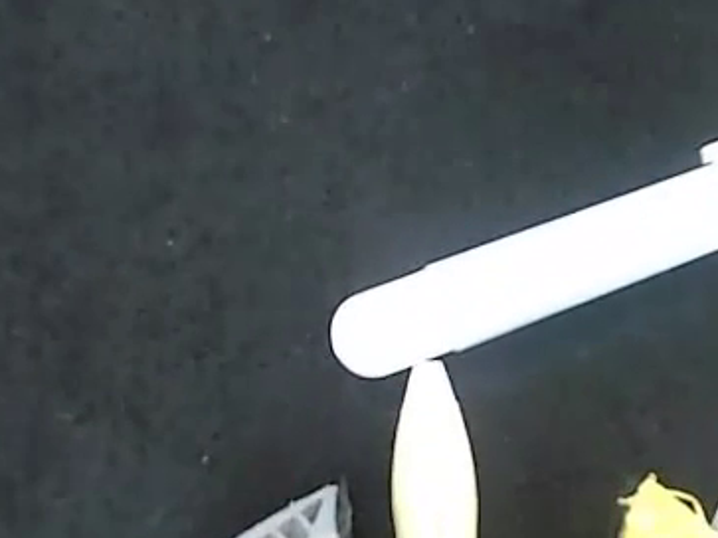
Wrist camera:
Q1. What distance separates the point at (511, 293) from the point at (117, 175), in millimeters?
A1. approximately 58 millimeters

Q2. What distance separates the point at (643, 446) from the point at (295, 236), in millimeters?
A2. approximately 66 millimeters

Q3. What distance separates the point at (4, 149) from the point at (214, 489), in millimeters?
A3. approximately 54 millimeters

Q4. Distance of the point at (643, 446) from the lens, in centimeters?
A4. approximately 14.4 centimeters

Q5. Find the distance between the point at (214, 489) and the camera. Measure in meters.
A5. approximately 0.126 meters

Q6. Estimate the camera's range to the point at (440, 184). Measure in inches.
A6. approximately 5.5 inches

